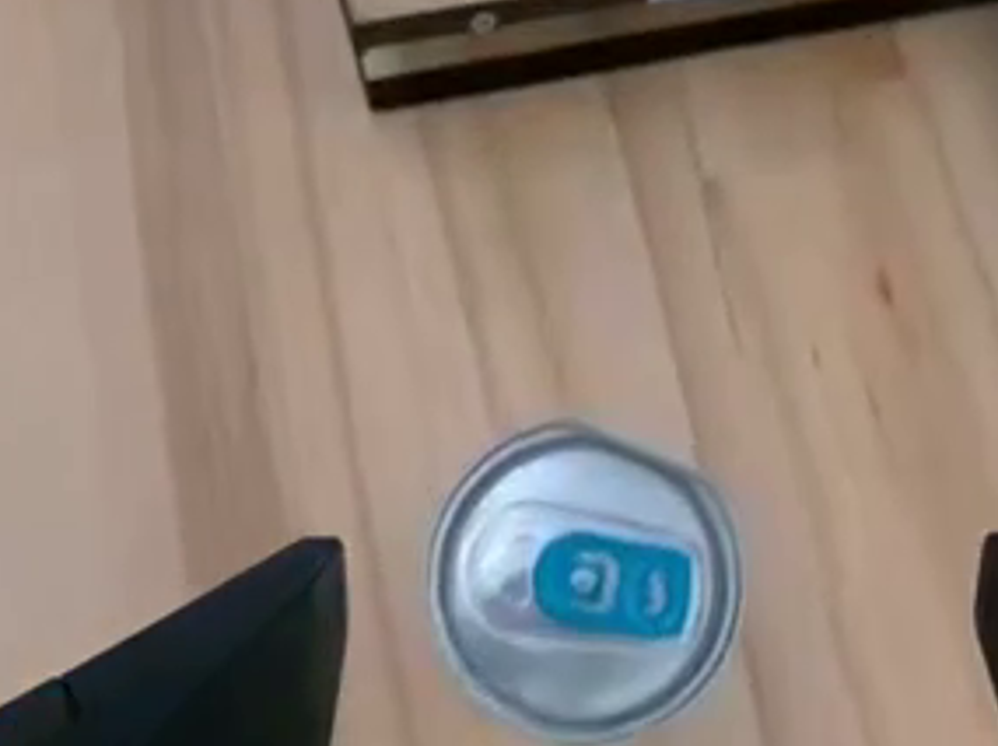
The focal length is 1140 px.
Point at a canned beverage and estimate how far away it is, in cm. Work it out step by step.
Location: (583, 548)
Edges: (439, 529), (727, 648)
Size in pixels = √((727 - 439)² + (648 - 529)²) = 312 px
Physical size ≈ 5.1 cm
Distance from the camera = focal length × physical size / size in pixels = 1140 × 5.1 / 312 = 18.6 cm
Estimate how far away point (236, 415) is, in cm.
32.1
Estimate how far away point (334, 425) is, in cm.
32.2
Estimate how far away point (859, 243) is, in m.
0.342
